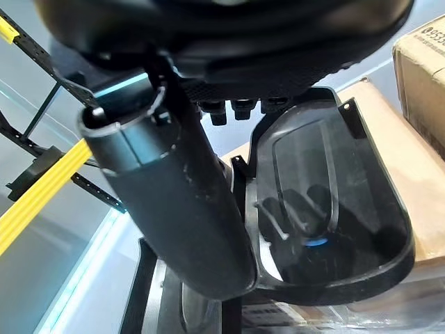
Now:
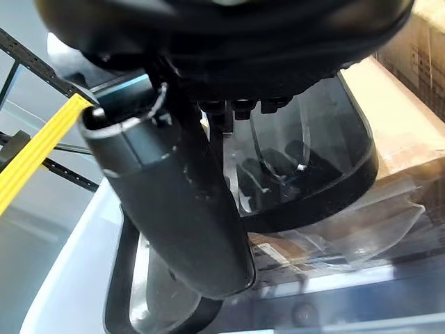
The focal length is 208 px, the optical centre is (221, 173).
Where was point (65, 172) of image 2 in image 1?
[88, 185]
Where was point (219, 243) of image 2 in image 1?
on the gripper
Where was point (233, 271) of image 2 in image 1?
on the gripper
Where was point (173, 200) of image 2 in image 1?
on the gripper
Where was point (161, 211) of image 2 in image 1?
on the gripper
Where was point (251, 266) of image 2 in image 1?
on the gripper
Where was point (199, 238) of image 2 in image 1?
on the gripper
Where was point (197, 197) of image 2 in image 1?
on the gripper
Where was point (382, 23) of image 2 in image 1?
on the gripper
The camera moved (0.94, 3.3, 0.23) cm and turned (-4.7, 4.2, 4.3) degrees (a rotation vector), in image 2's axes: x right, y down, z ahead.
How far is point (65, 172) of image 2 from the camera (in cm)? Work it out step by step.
Match in image 1: (88, 185)
Lens distortion: small
Corrected for the turn = (88, 185) rotated by (4.7, -4.2, -4.3) degrees = (67, 179)
Shift in y = 179 - 172 = 7 px, too small to triangulate
Depth by eye ≈ 84.6 cm
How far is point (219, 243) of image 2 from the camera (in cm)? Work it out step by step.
Match in image 1: it moves with the camera, so can't triangulate
Depth by eye ≈ 7.2 cm
